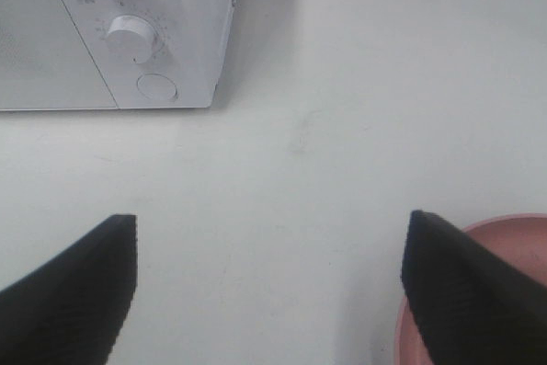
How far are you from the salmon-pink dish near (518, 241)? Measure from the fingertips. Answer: Approx. 27.6 cm.
